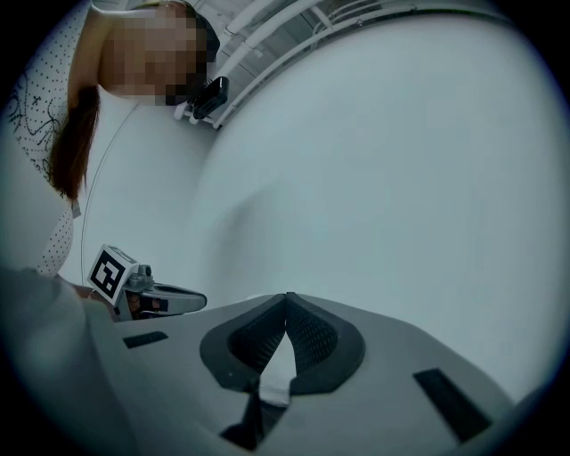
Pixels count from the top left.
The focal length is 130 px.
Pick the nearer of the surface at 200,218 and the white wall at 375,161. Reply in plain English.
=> Comparing the surface at 200,218 with the white wall at 375,161, the nearer to the camera is the white wall at 375,161.
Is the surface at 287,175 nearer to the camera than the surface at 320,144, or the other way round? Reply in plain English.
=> Out of the surface at 320,144 and the surface at 287,175, closest to the camera is the surface at 320,144.
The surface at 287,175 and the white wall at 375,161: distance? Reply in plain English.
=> The real-world distance between the surface at 287,175 and the white wall at 375,161 is approximately 16.3 cm.
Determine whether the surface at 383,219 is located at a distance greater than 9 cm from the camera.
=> yes
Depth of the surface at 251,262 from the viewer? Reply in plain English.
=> The distance from the camera to the surface at 251,262 is 26.9 cm.
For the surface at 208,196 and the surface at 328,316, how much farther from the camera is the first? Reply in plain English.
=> The surface at 208,196 is more remote from the camera than the surface at 328,316 by 54.0 cm.
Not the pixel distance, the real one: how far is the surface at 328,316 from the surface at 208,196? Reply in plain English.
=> Measured point to point, the surface at 328,316 and the surface at 208,196 are 70.3 cm apart.
